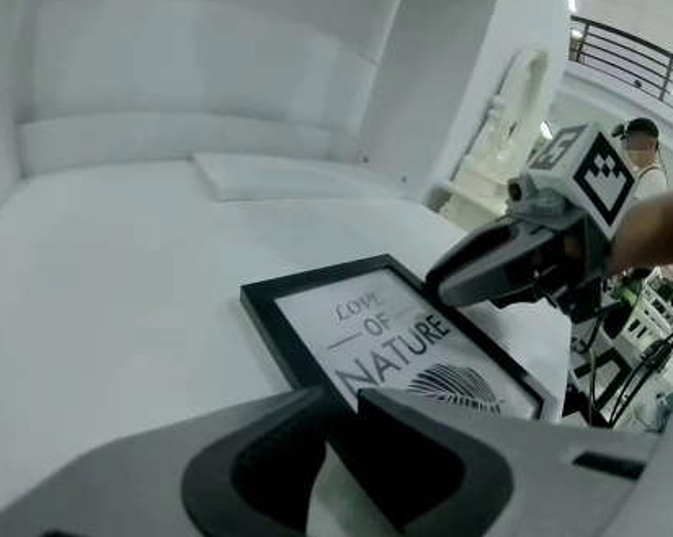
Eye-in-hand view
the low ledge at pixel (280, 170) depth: 39.8 cm
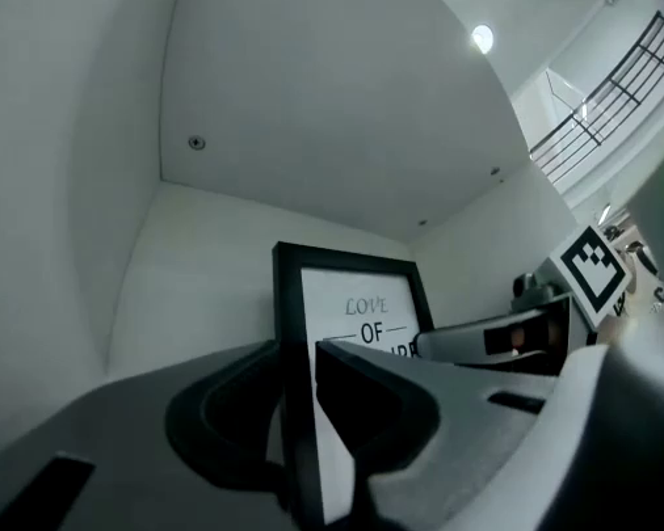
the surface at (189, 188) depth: 14.8 cm
